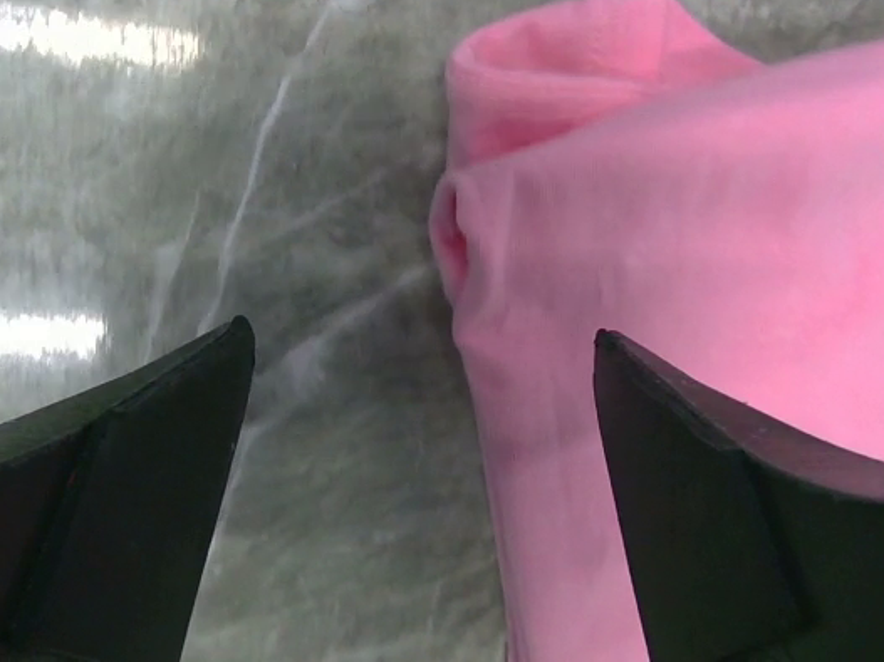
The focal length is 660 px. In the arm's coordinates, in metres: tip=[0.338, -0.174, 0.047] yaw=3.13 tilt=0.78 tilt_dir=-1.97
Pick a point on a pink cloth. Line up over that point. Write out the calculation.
Pink cloth: at (775, 225)
Where the gripper would land: (382, 307)
Error right in the picture ≈ 0.104 m
Error up in the picture ≈ 0.023 m
Picture right, in the arm's axes = (cos(yaw), sin(yaw)) = (cos(3.13), sin(3.13)) = (-1.000, 0.012)
Picture up, in the arm's axes = (-sin(yaw), cos(yaw)) = (-0.012, -1.000)
Move = error right × picture right + error up × picture up = 0.104 × (-1.000, 0.012) + 0.023 × (-0.012, -1.000) = (-0.104, -0.022) m
Goal = tip + move = (0.338, -0.174) + (-0.104, -0.022) = (0.234, -0.196) m
Distance to move = √((-0.104)² + (-0.022)²) = 0.106 m
Lined up to begin with (within 0.02 m)? 0.106 ≥ 0.02, so no
